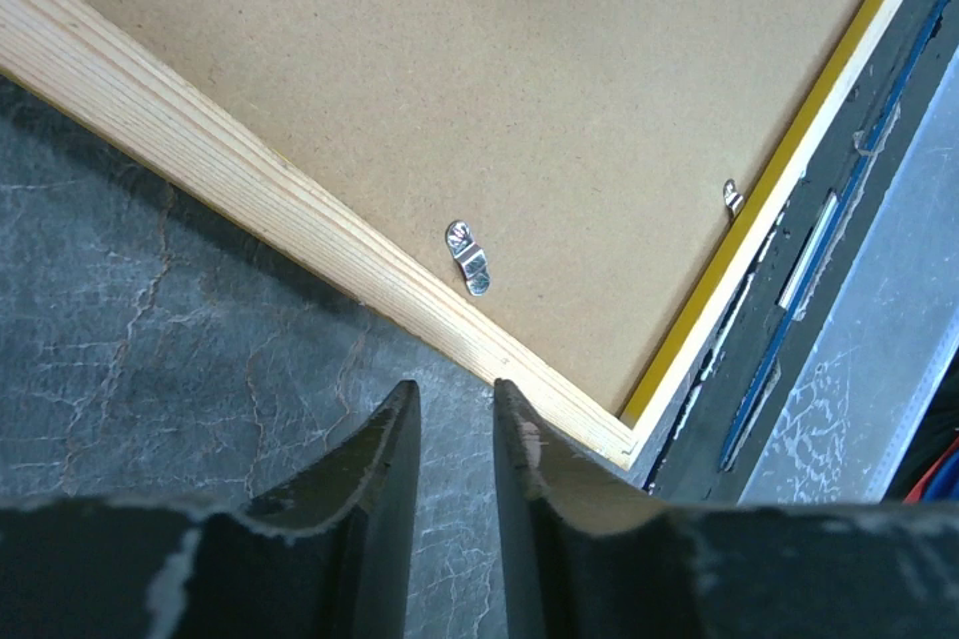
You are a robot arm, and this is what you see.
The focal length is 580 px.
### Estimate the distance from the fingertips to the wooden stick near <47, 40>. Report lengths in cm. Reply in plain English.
10.7 cm, roughly.

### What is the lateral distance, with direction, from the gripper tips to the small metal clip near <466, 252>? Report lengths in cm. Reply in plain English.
0.4 cm to the right, roughly.

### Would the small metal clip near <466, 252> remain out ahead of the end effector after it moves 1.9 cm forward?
Yes.

